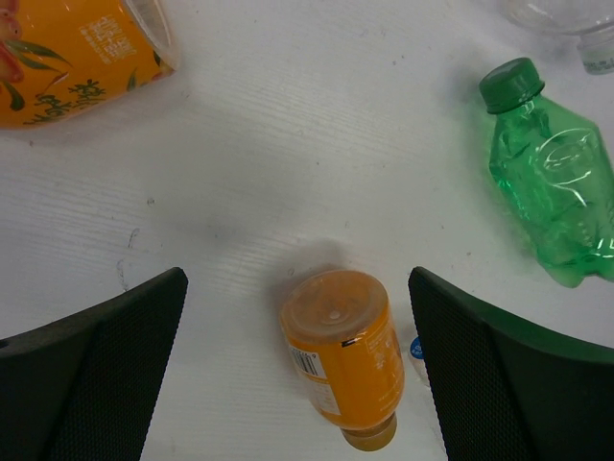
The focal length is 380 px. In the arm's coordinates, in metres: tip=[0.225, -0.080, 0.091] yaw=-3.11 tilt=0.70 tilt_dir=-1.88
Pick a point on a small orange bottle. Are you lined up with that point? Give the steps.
Small orange bottle: pixel (336, 317)
Spot straight below the gripper: (260, 249)
Gap right in the picture ≈ 0.034 m
Gap up in the picture ≈ -0.030 m
Picture right, in the arm's axes = (cos(yaw), sin(yaw)) = (cos(-3.11), sin(-3.11)) = (-1.000, -0.032)
Picture up, in the arm's axes = (-sin(yaw), cos(yaw)) = (0.032, -1.000)
Move = gap right * picture right + gap up * picture up = 0.034 * (-1.000, -0.032) + (-0.030) * (0.032, -1.000) = (-0.035, 0.029) m
Goal = tip + move = (0.225, -0.080) + (-0.035, 0.029) = (0.190, -0.051) m
Length of the move = sqrt((-0.035)^2 + 0.029^2) = 0.045 m
Lined up (within 0.02 m)? 0.045 >= 0.02, so no
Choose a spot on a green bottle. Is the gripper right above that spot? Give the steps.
Green bottle: pixel (551, 168)
Spot straight below the gripper: (260, 249)
Gap right in the picture ≈ 0.167 m
Gap up in the picture ≈ 0.051 m
Picture right, in the arm's axes = (cos(yaw), sin(yaw)) = (cos(-3.11), sin(-3.11)) = (-1.000, -0.032)
Picture up, in the arm's axes = (-sin(yaw), cos(yaw)) = (0.032, -1.000)
Move = gap right * picture right + gap up * picture up = 0.167 * (-1.000, -0.032) + 0.051 * (0.032, -1.000) = (-0.165, -0.056) m
Goal = tip + move = (0.225, -0.080) + (-0.165, -0.056) = (0.060, -0.136) m
Length of the move = sqrt((-0.165)^2 + (-0.056)^2) = 0.174 m
Lined up (within 0.02 m)? 0.174 >= 0.02, so no
